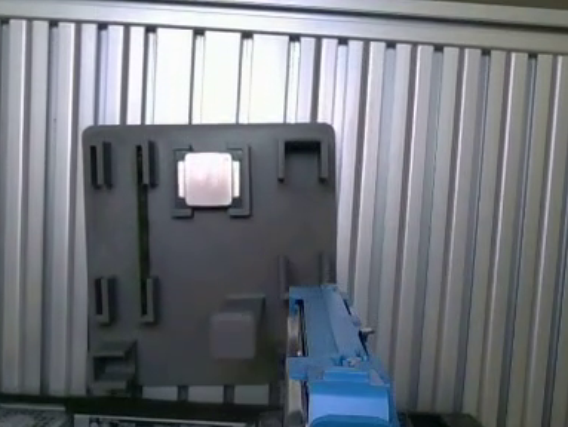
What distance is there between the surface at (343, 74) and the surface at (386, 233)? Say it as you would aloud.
Fourteen centimetres.
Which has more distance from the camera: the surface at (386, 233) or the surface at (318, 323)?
The surface at (386, 233).
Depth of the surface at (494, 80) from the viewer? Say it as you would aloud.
Fifty centimetres.
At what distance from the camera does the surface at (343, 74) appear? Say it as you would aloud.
Fifty centimetres.
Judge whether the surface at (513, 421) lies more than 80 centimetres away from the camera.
No.
